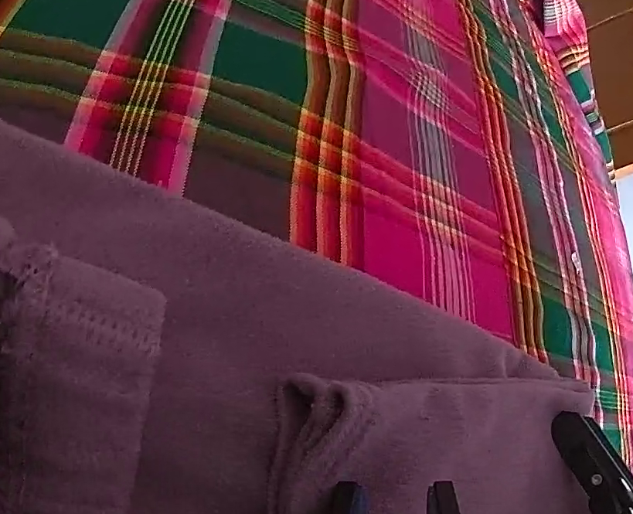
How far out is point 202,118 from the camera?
0.480ft

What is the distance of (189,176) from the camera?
0.137m

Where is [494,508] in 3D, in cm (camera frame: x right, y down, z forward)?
(6.4, 9.0, 14.6)

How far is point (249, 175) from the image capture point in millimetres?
150

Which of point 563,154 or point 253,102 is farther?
point 563,154

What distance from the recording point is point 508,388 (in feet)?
0.544

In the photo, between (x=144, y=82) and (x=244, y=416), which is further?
(x=144, y=82)

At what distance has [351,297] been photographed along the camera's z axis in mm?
133

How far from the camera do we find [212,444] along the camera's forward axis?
10.2 cm

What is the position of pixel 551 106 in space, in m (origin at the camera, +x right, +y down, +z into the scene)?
(0.203, -0.149, 0.383)

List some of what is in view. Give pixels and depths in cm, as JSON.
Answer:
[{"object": "stitched hem", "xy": [86, 322], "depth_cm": 7.4}, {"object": "purple garment", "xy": [219, 322], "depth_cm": 11.3}]

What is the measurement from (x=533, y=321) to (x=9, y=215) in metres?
0.233

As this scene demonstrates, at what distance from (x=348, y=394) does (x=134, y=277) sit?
0.058 m

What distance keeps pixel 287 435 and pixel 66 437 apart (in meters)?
0.057

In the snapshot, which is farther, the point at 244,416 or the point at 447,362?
the point at 447,362

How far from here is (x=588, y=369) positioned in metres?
0.257

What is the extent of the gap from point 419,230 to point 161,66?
0.389 ft

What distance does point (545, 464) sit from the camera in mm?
170
